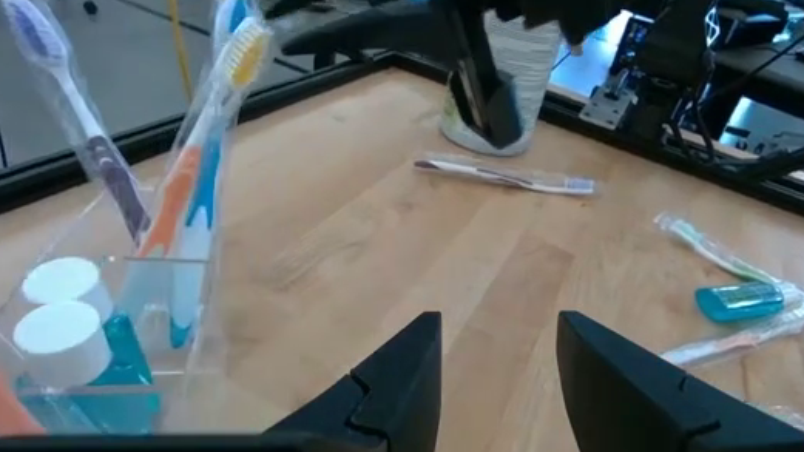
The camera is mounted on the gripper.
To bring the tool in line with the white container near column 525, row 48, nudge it right.
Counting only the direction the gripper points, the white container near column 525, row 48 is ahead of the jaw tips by 16.8 inches.
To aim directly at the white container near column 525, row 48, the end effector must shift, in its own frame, up.
